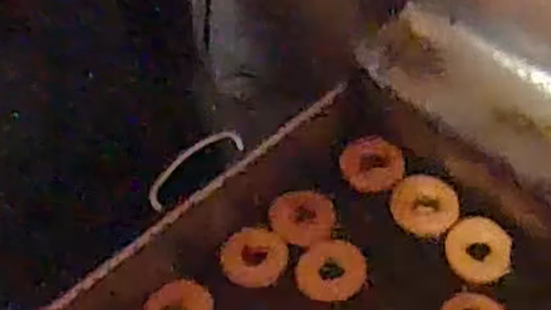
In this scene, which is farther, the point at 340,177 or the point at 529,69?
the point at 340,177

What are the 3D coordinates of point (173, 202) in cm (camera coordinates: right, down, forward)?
(-10.6, 5.0, 87.4)

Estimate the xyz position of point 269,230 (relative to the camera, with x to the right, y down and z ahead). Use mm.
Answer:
(-7, 84, 928)

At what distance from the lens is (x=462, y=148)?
3.004ft

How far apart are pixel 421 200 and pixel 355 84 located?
0.493 ft

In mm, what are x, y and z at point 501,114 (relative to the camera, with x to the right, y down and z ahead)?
(241, -43, 886)

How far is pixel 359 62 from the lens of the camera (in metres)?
0.947

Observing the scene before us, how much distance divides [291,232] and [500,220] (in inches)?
9.01

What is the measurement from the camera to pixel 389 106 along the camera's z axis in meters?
0.942

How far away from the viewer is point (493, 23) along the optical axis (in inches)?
35.06

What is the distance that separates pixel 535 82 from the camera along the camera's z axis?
0.864m

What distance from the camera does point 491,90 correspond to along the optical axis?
0.890 meters

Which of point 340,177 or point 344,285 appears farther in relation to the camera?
point 340,177

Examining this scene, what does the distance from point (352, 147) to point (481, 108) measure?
15.5cm

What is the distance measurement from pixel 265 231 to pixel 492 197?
0.253 metres

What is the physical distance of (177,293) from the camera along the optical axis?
2.916 feet

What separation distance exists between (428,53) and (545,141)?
0.525 ft

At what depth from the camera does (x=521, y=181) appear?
0.882m

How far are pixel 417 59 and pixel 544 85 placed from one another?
14.3 centimetres

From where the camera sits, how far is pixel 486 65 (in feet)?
2.923
